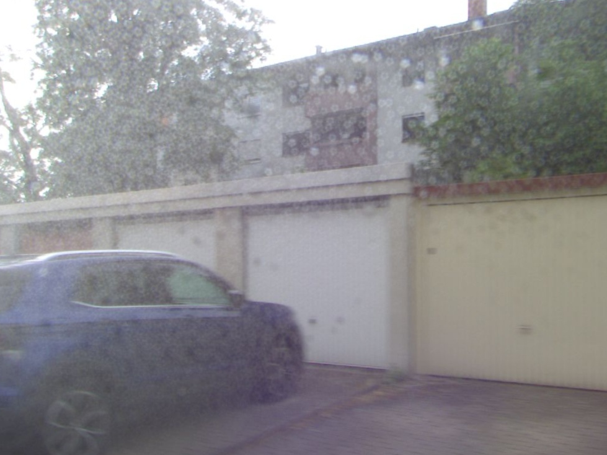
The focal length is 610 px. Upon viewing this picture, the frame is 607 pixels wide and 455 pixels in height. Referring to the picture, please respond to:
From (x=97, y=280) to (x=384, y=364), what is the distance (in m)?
4.44

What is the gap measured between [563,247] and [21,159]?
104ft

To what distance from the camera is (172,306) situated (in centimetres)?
530

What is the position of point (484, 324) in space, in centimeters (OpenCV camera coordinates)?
(225, 116, 745)

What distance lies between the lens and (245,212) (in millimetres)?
9484

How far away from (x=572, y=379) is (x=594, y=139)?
7855mm

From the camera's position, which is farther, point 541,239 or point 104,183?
point 104,183

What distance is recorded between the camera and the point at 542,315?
709 cm

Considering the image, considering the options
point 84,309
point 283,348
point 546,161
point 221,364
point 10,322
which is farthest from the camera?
point 546,161

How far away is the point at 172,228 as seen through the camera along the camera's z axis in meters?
10.4

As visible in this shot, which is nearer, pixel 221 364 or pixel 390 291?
pixel 221 364

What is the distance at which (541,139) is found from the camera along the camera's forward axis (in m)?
11.7

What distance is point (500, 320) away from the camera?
290 inches

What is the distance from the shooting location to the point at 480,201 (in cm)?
757

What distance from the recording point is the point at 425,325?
7.85 m

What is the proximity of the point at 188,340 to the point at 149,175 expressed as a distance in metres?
23.4

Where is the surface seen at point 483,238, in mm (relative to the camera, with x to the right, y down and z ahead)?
(2247, 136, 7536)

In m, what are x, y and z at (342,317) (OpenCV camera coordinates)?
(0.55, 1.21, 8.45)

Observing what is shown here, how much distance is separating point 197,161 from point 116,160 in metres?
6.58

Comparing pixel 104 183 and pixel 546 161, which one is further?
pixel 104 183

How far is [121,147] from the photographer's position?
28537mm

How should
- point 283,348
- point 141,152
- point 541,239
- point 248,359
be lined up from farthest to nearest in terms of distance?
1. point 141,152
2. point 541,239
3. point 283,348
4. point 248,359

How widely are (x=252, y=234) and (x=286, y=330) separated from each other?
307cm
